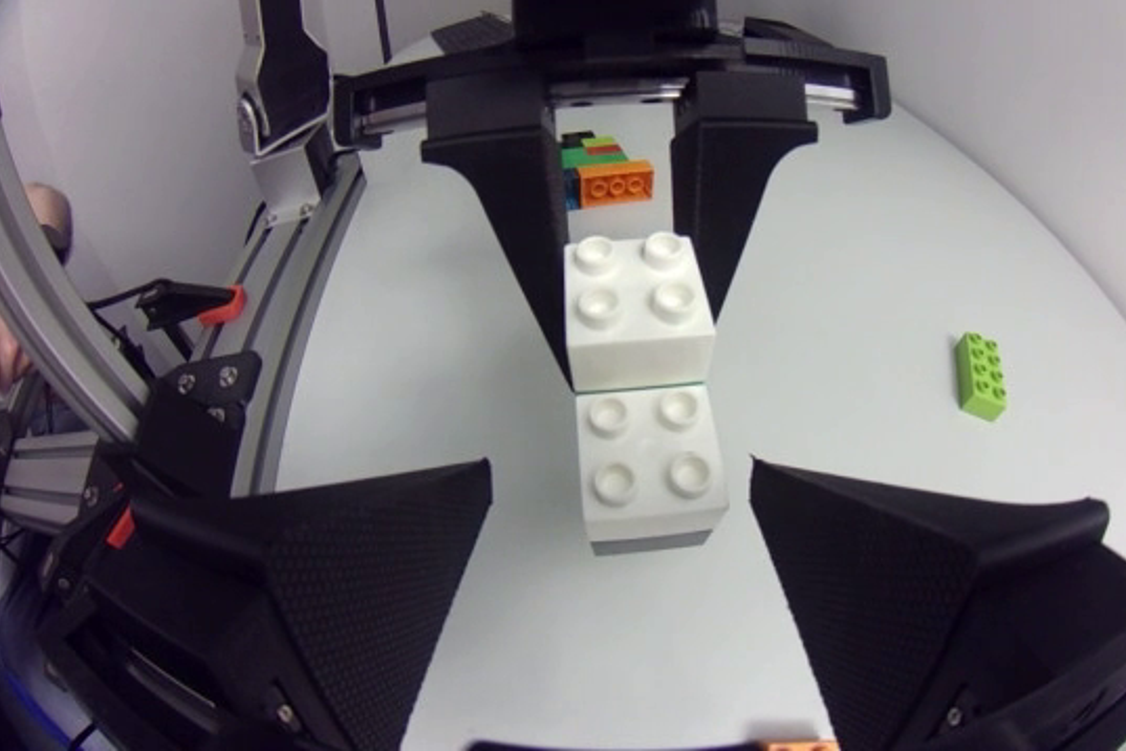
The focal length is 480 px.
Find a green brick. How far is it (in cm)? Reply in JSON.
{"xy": [973, 351], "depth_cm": 27.4}
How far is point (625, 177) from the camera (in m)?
0.389
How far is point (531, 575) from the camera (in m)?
0.199
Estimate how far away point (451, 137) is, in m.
0.101
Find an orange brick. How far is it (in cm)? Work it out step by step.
Location: (615, 183)
Edge pixels: (581, 187), (650, 179)
Apparent size = sqrt((650 - 581)^2 + (187 - 179)^2) = 69 px
Real size ≈ 5.9 cm
Distance = focal length * real size / apparent size = 480 * 5.9 / 69 = 41.0 cm
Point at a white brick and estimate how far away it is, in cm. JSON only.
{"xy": [638, 309], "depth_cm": 10.3}
